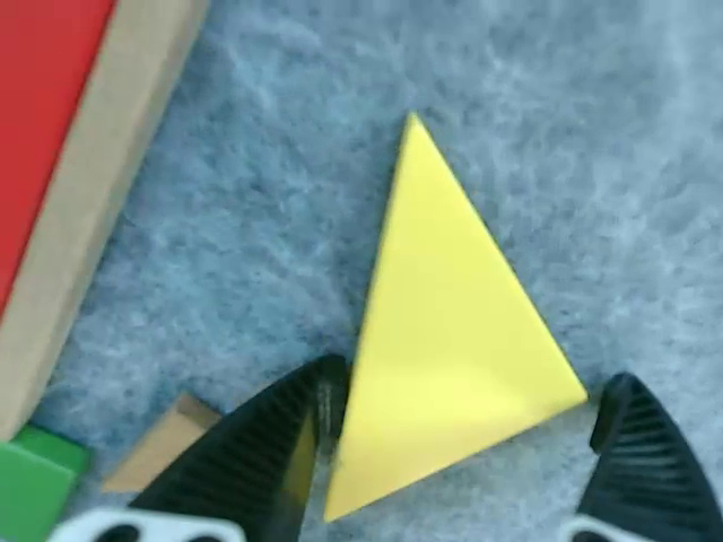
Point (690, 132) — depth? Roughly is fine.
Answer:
Maybe 9 cm.
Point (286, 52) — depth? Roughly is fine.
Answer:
Maybe 9 cm.
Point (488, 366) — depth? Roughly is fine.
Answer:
Maybe 10 cm.
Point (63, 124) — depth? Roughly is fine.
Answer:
Maybe 8 cm.
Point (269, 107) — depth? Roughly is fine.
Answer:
Maybe 9 cm.
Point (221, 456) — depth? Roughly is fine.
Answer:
Maybe 9 cm.
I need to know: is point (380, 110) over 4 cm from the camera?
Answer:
Yep
